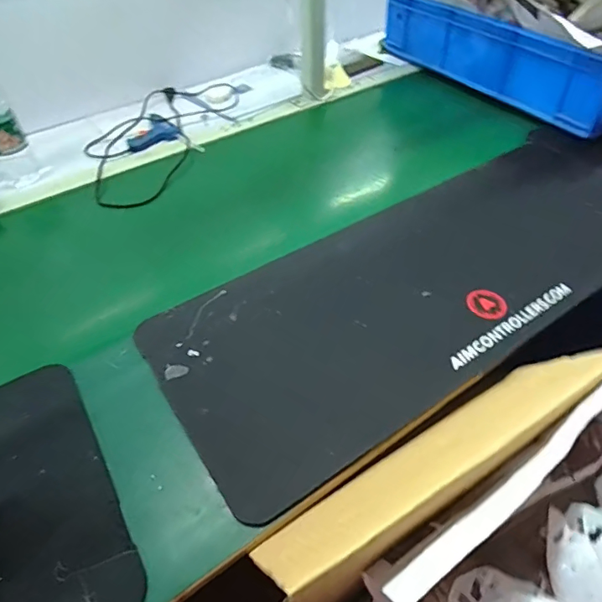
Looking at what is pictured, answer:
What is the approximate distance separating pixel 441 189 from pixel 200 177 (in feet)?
1.49

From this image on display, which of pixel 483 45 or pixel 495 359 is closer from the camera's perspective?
pixel 495 359

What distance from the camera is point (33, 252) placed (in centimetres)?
80.4

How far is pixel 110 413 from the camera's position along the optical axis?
51.8 cm

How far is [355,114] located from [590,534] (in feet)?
3.32

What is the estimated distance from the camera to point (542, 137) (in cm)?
92.6

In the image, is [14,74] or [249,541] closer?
[249,541]

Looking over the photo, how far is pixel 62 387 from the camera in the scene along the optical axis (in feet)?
1.77

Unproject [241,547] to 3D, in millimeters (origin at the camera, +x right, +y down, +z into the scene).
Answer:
(-54, 222, 428)

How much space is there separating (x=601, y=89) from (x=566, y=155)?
132 mm

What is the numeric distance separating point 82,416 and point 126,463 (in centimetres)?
7.9

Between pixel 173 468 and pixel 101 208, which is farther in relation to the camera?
pixel 101 208

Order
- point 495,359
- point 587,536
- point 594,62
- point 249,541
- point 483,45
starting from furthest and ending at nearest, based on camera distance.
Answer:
point 483,45
point 594,62
point 495,359
point 249,541
point 587,536

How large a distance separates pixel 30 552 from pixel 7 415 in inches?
6.11

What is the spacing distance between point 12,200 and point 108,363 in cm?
46.4

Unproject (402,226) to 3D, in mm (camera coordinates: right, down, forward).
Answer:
(153, -112, 719)

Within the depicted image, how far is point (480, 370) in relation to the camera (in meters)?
0.56

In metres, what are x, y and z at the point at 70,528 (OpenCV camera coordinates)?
(-0.214, 0.210, 0.439)

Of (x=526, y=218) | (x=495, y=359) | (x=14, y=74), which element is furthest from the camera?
(x=14, y=74)

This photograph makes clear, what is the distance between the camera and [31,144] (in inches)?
35.12

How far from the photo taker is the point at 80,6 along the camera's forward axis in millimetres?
1027

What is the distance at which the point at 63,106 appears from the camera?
3.597ft

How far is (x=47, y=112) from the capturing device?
105.7 cm
